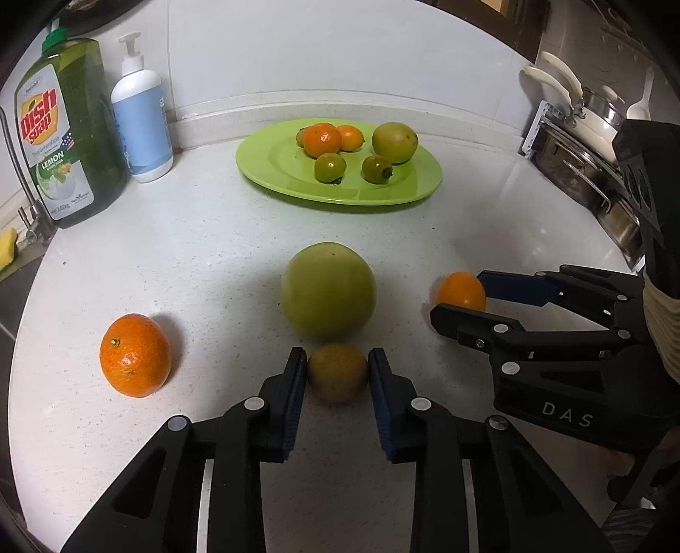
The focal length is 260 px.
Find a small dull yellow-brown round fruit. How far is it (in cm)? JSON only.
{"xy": [336, 373], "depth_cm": 10.4}
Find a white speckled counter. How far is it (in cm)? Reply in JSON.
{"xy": [220, 255], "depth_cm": 16.9}
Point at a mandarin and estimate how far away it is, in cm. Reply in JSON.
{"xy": [135, 355], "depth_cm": 8.9}
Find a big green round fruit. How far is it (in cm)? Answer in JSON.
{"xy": [327, 289], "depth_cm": 11.0}
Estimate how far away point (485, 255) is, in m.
0.199
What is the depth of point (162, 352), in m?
0.102
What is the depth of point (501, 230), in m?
0.228
